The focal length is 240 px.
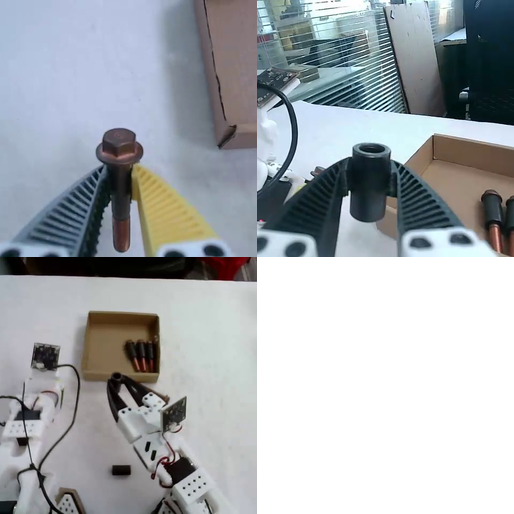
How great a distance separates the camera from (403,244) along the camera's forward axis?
0.07 meters

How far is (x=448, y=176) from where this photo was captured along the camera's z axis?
0.31 meters

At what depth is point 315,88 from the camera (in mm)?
831

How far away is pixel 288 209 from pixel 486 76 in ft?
2.42

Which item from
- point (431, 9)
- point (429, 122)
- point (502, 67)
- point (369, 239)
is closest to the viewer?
point (369, 239)

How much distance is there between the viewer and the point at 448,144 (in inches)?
13.18

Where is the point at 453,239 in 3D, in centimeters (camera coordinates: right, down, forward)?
(2.2, 3.6, 7.9)

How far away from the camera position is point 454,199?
27.3 centimetres

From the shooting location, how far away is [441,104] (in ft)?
4.56

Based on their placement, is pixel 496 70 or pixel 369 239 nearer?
pixel 369 239

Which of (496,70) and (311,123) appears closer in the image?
(311,123)

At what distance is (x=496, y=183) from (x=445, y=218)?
22.4cm

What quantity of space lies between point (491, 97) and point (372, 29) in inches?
24.24

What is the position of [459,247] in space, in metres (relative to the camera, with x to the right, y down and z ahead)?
(0.022, 0.036, 0.074)

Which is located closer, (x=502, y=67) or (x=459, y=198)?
(x=459, y=198)

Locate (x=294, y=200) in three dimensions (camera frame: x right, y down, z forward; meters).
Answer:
(-0.036, 0.028, 0.095)

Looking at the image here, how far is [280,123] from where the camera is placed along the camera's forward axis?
58.4 centimetres

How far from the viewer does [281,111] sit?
2.176 feet

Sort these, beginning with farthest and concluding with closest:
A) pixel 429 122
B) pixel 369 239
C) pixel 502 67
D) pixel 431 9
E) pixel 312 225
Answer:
1. pixel 431 9
2. pixel 502 67
3. pixel 429 122
4. pixel 369 239
5. pixel 312 225

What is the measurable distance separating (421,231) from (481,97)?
745 millimetres

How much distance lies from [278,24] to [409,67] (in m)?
0.55

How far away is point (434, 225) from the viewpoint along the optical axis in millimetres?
85

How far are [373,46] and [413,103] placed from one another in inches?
12.43
